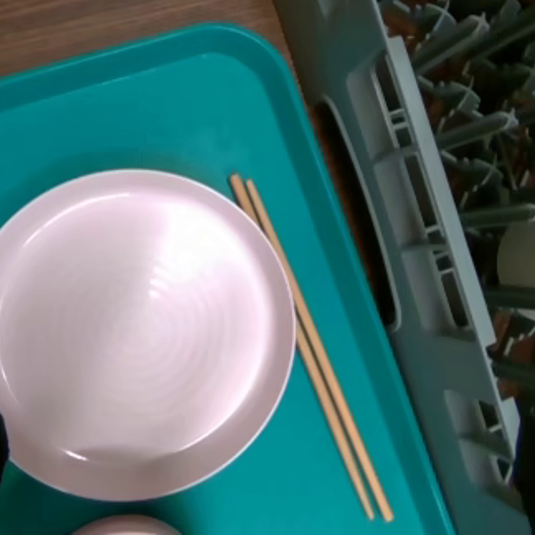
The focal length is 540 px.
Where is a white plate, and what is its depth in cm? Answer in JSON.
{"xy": [126, 339], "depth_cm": 31.8}
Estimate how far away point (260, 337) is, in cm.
33.5
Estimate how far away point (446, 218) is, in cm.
26.4
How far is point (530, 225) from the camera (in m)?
0.33
